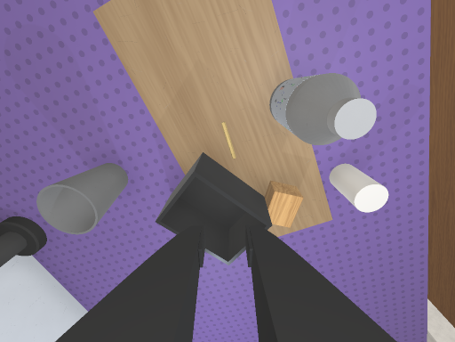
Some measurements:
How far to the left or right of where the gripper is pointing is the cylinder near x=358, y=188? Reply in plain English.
The left/right gap between the gripper fingers and the cylinder near x=358, y=188 measures 7.4 inches to the right.
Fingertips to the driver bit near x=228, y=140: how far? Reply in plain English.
Right now, the driver bit near x=228, y=140 is 9.2 inches from the gripper tips.
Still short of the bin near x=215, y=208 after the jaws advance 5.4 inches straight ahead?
yep
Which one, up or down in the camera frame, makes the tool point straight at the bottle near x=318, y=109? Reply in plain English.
In image space, the end effector points at the bottle near x=318, y=109 after moving up.
